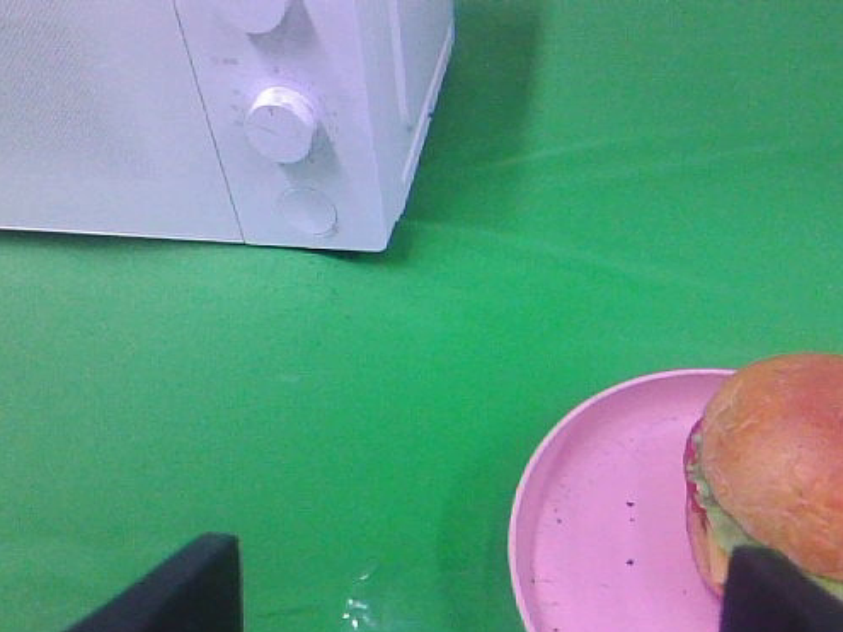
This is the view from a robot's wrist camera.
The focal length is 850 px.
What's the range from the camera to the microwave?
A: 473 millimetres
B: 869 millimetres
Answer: A
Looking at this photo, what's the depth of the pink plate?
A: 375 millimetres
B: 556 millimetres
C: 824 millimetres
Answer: A
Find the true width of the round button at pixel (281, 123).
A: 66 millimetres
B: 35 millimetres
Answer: B
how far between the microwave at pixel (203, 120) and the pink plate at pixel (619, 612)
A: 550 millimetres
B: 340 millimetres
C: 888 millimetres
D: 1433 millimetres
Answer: B
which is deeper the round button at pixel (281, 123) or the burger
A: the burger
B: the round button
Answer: B
